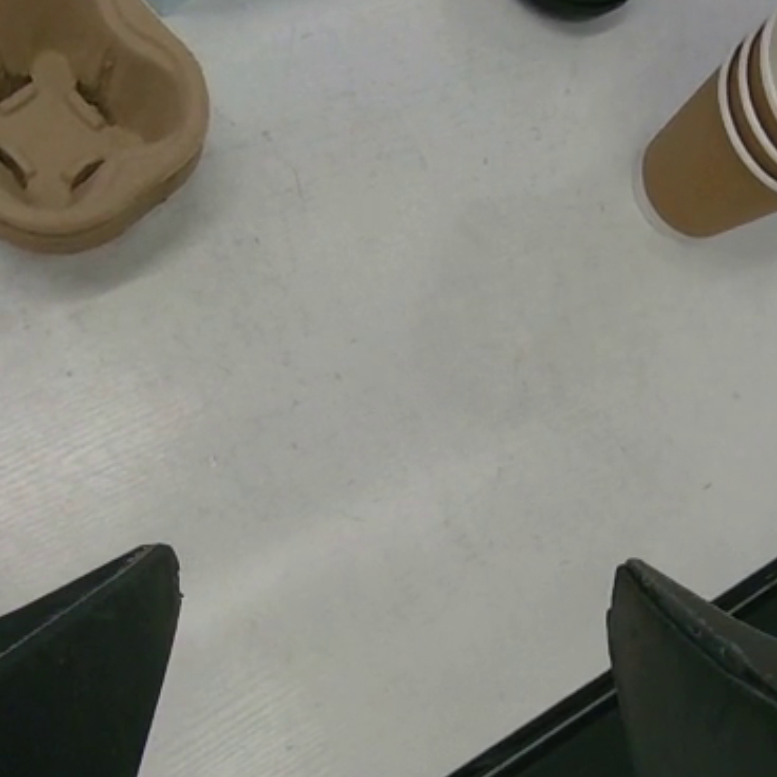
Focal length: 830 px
<question>Looking at a transparency of this image from its reverse side, is the brown kraft paper cup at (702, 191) to the left or right?</question>
<answer>left</answer>
<question>To centre the brown kraft paper cup, which direction would be counterproductive to pan, left or right?</question>
<answer>left</answer>
